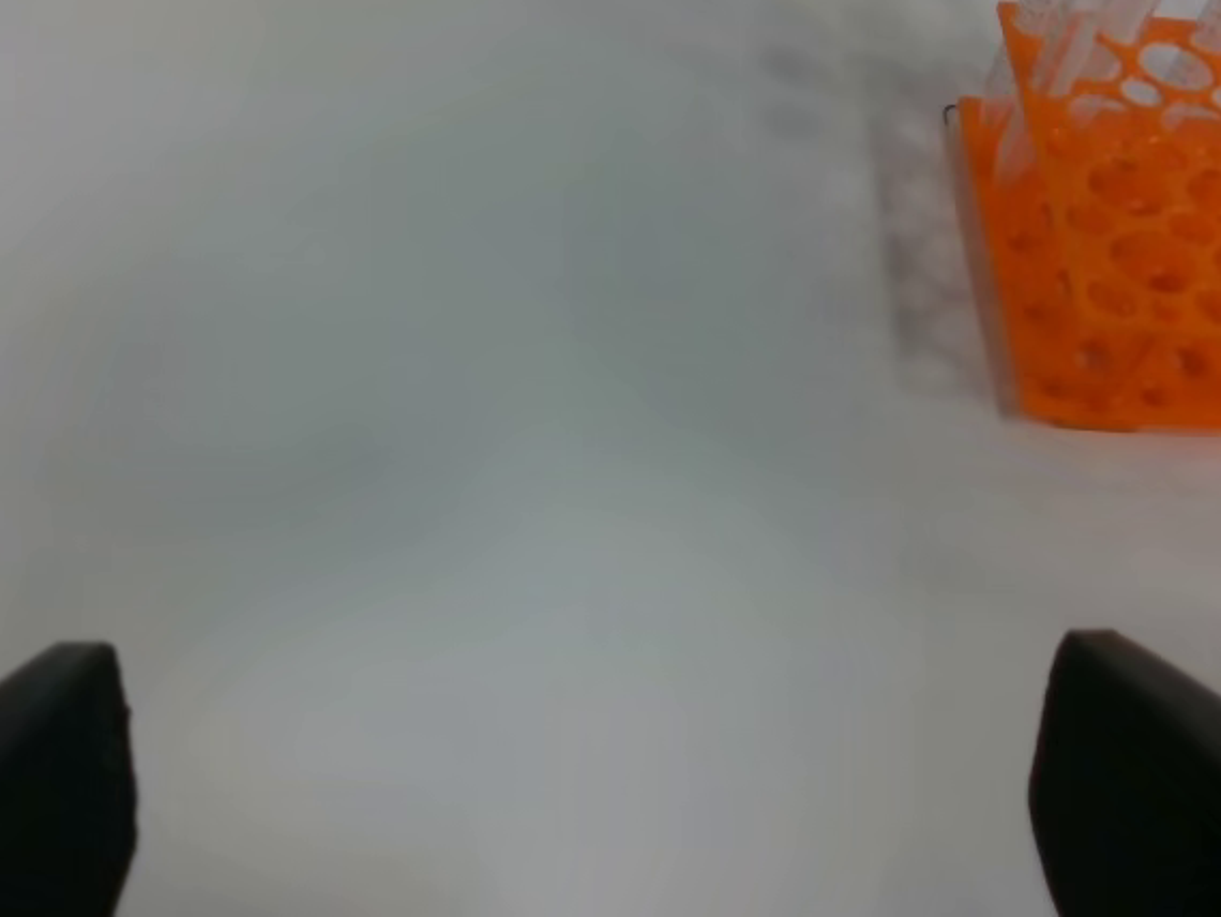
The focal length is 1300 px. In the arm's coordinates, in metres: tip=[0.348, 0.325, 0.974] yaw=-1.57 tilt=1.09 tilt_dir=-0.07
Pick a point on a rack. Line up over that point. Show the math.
Rack: pixel (1125, 256)
Where the gripper would land: below the image
Gap right in the image ≈ 0.214 m
Gap up in the image ≈ 0.259 m
Image right, in the arm's axes = (cos(yaw), sin(yaw)) = (cos(-1.57), sin(-1.57)) = (0.001, -1.000)
Image up, in the arm's axes = (-sin(yaw), cos(yaw)) = (1.000, 0.001)
Move = gap right × image right + gap up × image up = 0.214 × (0.001, -1.000) + 0.259 × (1.000, 0.001) = (0.259, -0.214) m
Goal = tip + move = (0.348, 0.325) + (0.259, -0.214) = (0.607, 0.111) m
Length of the move = √(0.259² + (-0.214)²) = 0.336 m
Lined up before the move (within 0.02 m)? 0.336 ≥ 0.02, so no
